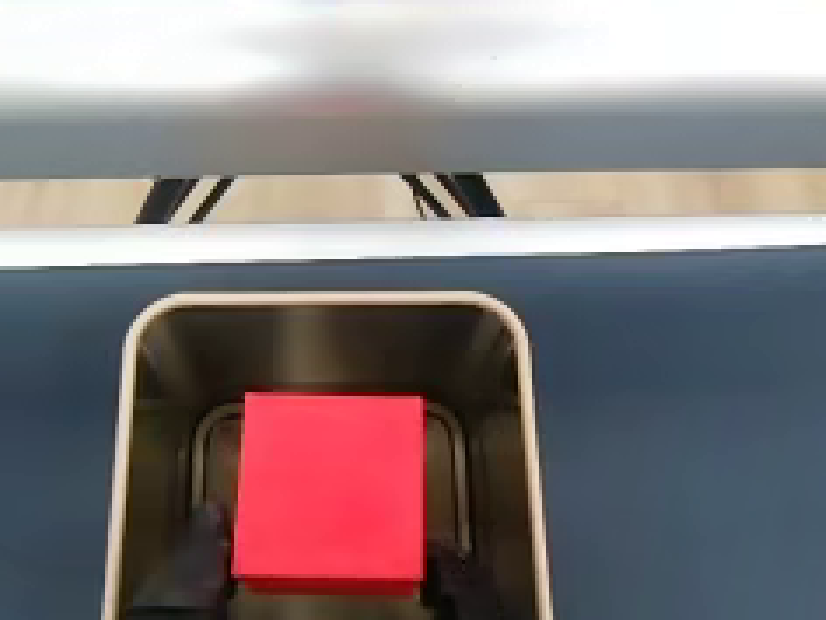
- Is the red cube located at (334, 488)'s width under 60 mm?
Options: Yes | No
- Yes
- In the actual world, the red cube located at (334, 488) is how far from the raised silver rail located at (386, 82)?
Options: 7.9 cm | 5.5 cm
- 7.9 cm
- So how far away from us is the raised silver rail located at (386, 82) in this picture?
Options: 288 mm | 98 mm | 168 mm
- 168 mm
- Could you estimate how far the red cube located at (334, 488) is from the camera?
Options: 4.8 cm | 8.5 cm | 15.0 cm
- 15.0 cm
